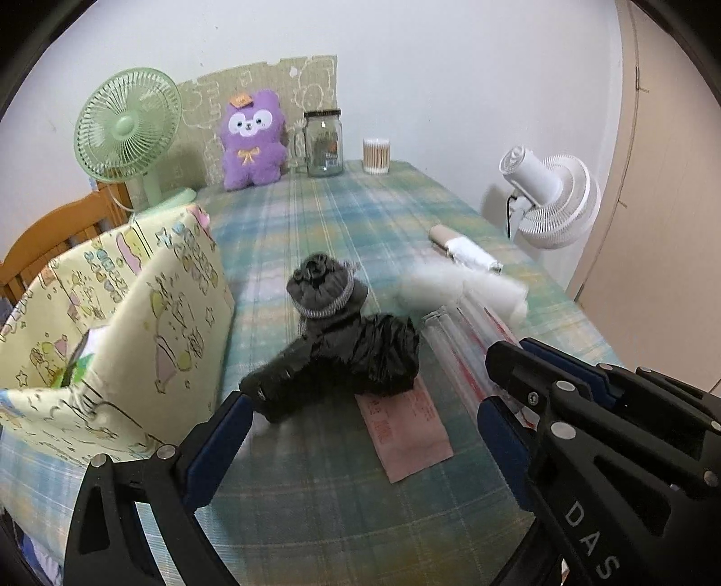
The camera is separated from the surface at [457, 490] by 11.7 cm.
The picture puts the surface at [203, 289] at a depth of 15.2 cm.
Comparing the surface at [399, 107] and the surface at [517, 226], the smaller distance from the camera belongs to the surface at [399, 107].
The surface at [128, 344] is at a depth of 7.6 cm.
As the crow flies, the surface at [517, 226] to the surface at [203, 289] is 72.0 cm.
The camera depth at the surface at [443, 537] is 9.8 cm.
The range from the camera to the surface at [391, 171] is 52.8 cm.
